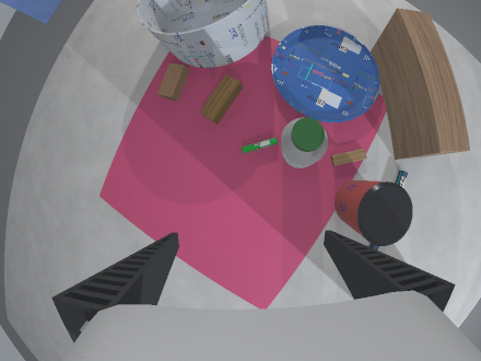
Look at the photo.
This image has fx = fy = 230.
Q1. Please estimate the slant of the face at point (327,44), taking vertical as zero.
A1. 90 degrees.

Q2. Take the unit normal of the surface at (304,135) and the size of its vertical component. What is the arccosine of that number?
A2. 0 degrees.

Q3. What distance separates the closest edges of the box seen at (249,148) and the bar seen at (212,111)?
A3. 6 cm.

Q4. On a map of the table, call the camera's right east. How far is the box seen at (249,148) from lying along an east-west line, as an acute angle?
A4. 15 degrees.

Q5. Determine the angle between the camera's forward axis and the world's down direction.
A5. 11 degrees.

